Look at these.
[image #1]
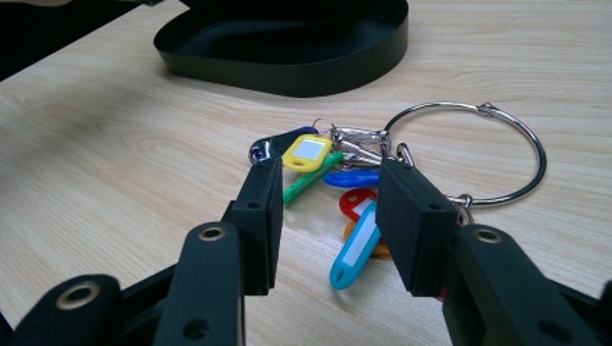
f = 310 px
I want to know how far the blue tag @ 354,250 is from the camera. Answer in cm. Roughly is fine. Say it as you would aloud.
Fourteen centimetres.
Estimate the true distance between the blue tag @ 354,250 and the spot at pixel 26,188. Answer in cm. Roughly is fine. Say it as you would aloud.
Twenty-eight centimetres.
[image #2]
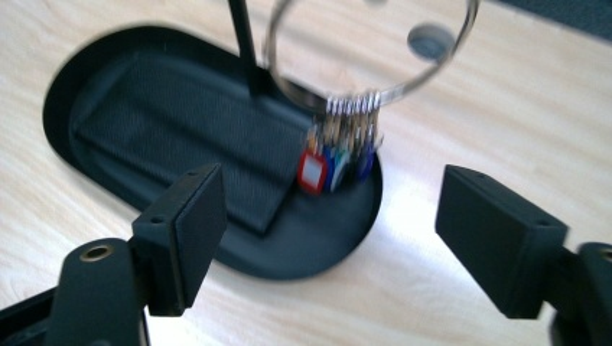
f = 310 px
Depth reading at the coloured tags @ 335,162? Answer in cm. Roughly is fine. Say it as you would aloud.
Twenty-four centimetres.
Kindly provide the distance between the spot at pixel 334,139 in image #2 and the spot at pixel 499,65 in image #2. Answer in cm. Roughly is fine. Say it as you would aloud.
Twenty-one centimetres.
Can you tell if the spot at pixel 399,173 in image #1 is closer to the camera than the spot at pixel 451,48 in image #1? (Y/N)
Y.
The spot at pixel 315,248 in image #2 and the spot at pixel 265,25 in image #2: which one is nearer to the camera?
The spot at pixel 315,248 in image #2.
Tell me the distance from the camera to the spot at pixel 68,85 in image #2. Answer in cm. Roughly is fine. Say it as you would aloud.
Twenty-eight centimetres.
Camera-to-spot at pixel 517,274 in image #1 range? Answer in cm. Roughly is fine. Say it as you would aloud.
Six centimetres.
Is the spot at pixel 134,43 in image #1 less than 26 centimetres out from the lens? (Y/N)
N.
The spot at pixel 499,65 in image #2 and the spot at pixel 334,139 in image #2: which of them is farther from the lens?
The spot at pixel 499,65 in image #2.
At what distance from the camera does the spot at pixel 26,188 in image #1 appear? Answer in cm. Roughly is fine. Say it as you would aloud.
Twenty-six centimetres.
